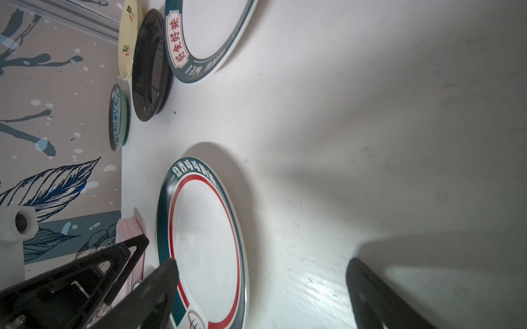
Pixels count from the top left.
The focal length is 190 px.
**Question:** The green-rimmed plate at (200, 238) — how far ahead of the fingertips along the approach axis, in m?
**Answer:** 0.086 m

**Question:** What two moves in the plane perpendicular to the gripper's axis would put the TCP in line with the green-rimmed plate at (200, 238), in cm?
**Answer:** left by 6.7 cm / down by 7.6 cm

